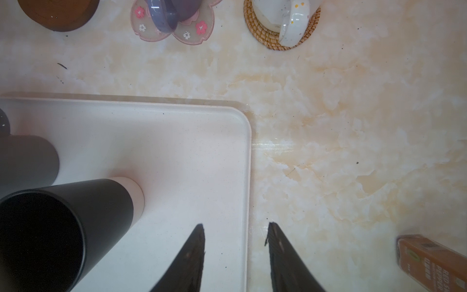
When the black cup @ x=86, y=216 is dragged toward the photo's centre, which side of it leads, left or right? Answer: right
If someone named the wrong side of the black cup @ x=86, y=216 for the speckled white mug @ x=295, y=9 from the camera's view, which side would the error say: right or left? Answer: left
